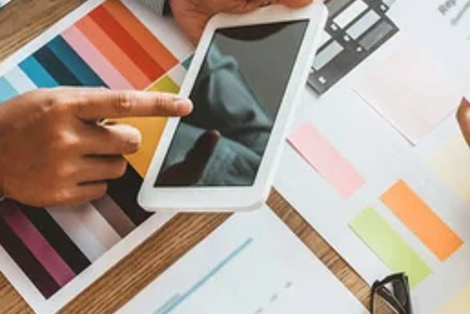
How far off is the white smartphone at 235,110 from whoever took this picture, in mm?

About 884 mm

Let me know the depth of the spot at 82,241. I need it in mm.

About 894 mm

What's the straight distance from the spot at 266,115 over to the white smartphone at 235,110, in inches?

About 1.0 in

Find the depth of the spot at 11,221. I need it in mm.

About 904 mm

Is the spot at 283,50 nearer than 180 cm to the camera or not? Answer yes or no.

Yes

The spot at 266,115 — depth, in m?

About 0.878 m

